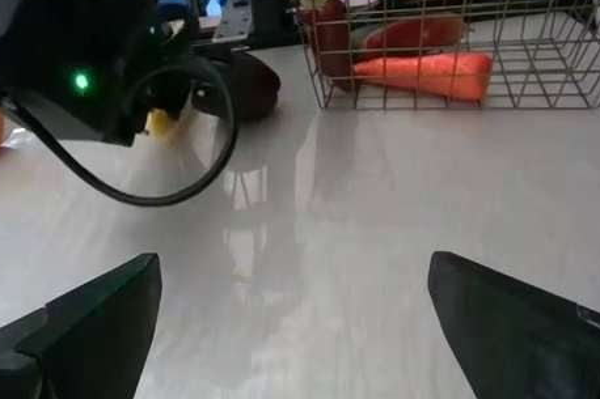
### Depth to the carrot at (451,73), please. I need it in millimeters.
That's 375 mm.

### Do you need to move left to be aligned with the carrot at (451,73)? Reply YES or NO.
NO

